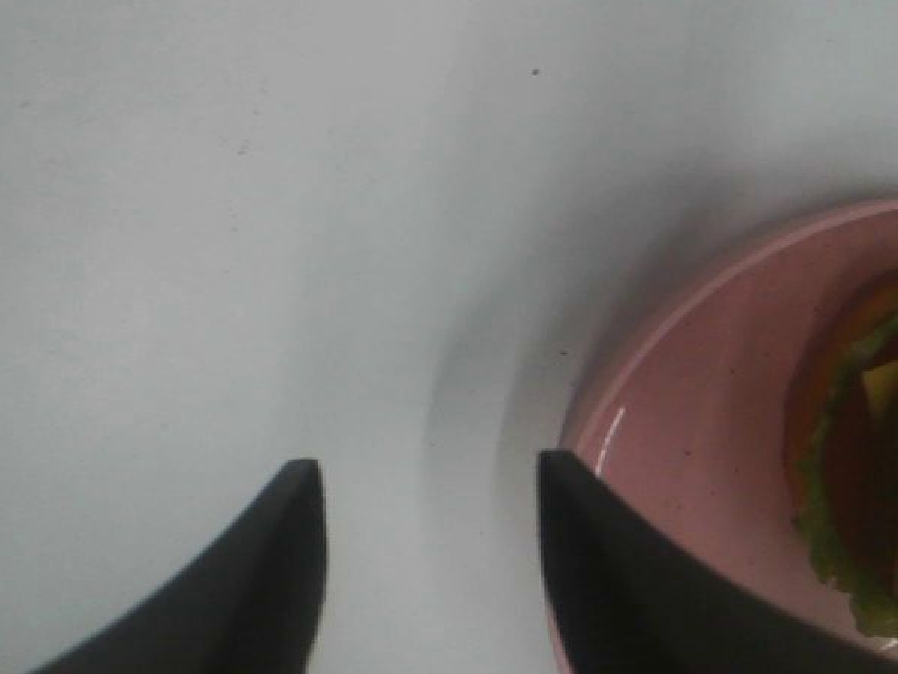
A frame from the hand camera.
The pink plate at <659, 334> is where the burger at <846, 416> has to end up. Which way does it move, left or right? Left
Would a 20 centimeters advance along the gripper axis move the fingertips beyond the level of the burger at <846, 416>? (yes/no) Yes
